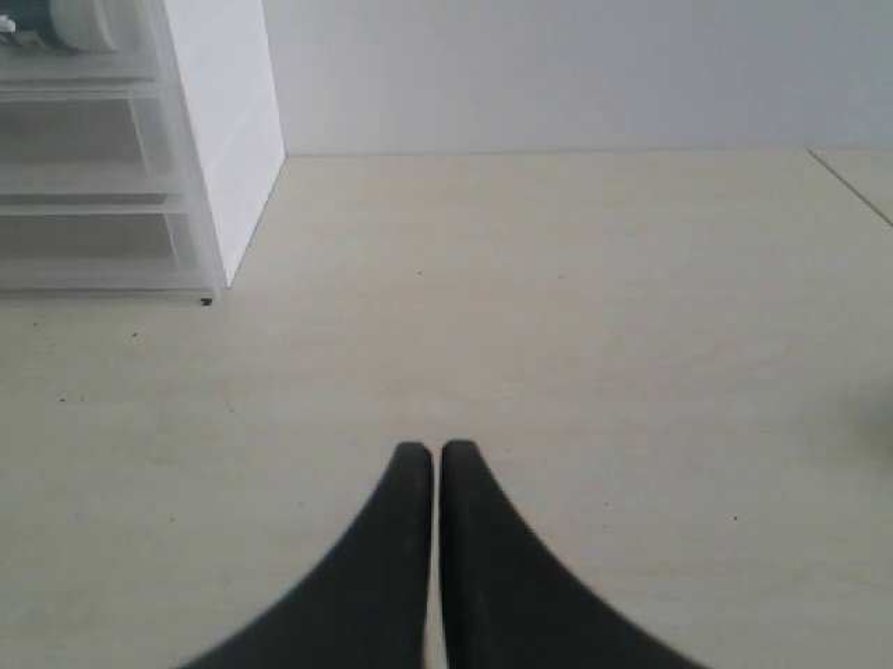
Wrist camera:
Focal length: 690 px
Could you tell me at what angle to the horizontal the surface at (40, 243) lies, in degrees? 87
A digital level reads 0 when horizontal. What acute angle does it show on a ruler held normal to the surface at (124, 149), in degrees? 5
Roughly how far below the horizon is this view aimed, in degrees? 37
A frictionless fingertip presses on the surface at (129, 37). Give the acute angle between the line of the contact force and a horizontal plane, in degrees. 3
